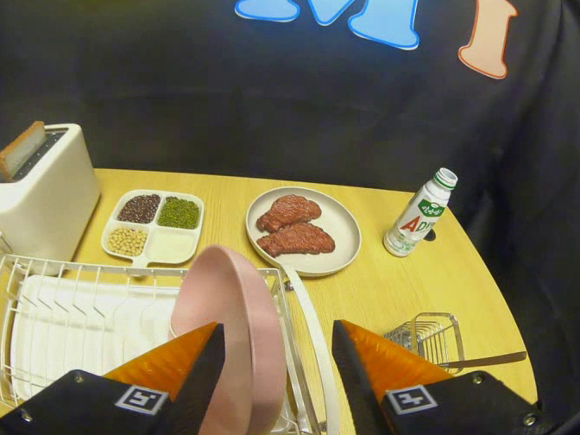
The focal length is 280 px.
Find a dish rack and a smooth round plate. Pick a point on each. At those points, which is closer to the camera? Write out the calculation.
Dish rack: at (75, 316), depth ≈ 27.2 cm
Smooth round plate: at (336, 221), depth ≈ 52.7 cm
Depths: 27.2 < 52.7
Closer: dish rack
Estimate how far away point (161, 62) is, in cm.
40.1
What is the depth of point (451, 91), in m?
0.500
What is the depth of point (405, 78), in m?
0.480
